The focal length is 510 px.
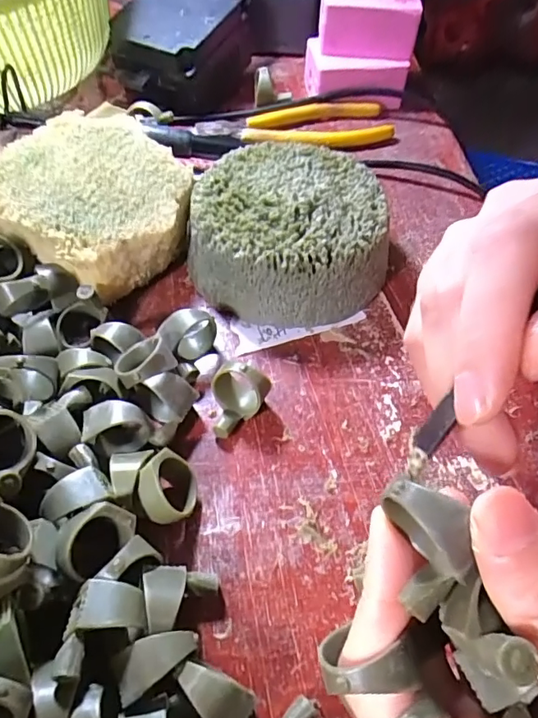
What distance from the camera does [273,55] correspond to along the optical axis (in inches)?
17.20

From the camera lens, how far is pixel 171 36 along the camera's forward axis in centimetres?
34.7

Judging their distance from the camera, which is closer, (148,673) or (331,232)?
(148,673)

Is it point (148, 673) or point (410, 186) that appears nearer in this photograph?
point (148, 673)

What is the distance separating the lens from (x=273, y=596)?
0.189 m

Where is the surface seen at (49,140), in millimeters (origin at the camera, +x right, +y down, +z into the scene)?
(-122, -122, 292)

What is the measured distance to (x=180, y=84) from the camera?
36.5 cm

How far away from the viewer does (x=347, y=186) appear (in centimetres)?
27.3

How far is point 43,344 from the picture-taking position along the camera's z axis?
0.236m

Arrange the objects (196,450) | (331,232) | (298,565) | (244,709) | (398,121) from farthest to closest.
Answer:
1. (398,121)
2. (331,232)
3. (196,450)
4. (298,565)
5. (244,709)

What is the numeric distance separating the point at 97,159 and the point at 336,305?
151 millimetres

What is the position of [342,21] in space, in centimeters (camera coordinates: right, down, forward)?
(5.0, -23.0, 35.6)

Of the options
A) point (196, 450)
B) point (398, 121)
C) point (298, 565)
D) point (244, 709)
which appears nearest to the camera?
point (244, 709)

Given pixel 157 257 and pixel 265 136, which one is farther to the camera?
pixel 265 136

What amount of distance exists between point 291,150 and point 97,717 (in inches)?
10.45

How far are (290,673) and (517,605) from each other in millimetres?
102

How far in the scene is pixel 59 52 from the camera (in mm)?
341

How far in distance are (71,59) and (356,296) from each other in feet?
0.850

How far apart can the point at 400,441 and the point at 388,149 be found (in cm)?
23.6

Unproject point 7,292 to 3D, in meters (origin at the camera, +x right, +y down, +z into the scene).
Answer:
(-0.117, -0.029, 0.232)

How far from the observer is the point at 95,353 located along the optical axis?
8.99 inches

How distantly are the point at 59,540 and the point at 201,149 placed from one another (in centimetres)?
25.5

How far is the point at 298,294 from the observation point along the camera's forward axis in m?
0.251
